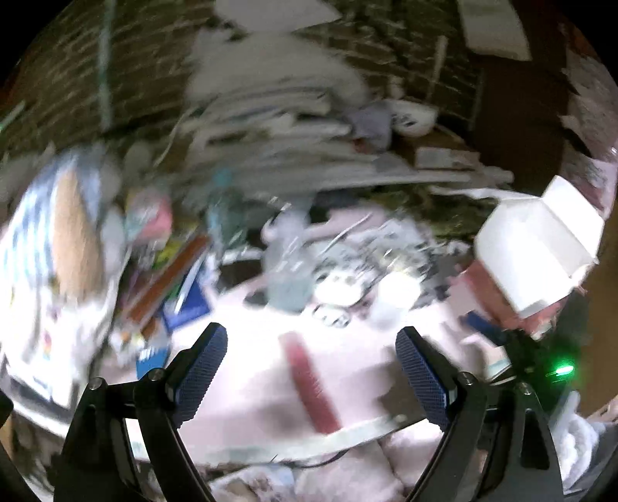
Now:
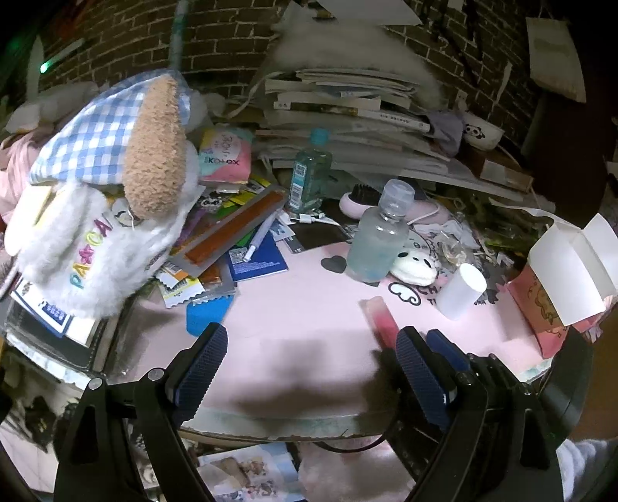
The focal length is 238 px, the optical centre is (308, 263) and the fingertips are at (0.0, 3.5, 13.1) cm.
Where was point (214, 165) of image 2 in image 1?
[138, 228]
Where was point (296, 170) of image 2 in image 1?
[210, 214]
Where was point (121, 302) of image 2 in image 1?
[84, 368]
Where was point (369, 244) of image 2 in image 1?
[277, 279]
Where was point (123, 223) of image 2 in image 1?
[68, 304]
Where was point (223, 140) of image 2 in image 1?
[141, 202]
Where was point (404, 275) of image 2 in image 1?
[325, 299]
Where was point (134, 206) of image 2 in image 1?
[69, 293]
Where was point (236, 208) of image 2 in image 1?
[165, 262]
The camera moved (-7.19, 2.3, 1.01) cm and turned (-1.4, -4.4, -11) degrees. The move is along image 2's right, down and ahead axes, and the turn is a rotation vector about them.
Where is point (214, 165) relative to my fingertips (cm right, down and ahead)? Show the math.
Match in image 1: (138, 228)
Lens distortion: too large to triangulate
Depth by eye ≈ 24.3 cm
Right of the camera ≈ -10.8 cm
Down from the camera ≈ -11.3 cm
Offset = (right, down, depth) − fingertips = (-10.8, -11.3, 24.3) − (0.0, 3.5, 13.1) = (-10.8, -14.8, 11.2) cm
Between the fingers? no
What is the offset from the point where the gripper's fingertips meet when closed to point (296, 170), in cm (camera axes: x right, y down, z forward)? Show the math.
Match in image 1: (210, 214)
Lens distortion: too large to triangulate
Depth by eye ≈ 26.4 cm
Right of the camera ≈ -1.4 cm
Down from the camera ≈ -10.8 cm
Offset = (right, down, depth) − fingertips = (-1.4, -10.8, 26.4) − (0.0, 3.5, 13.1) = (-1.4, -14.3, 13.3) cm
Between the fingers? no
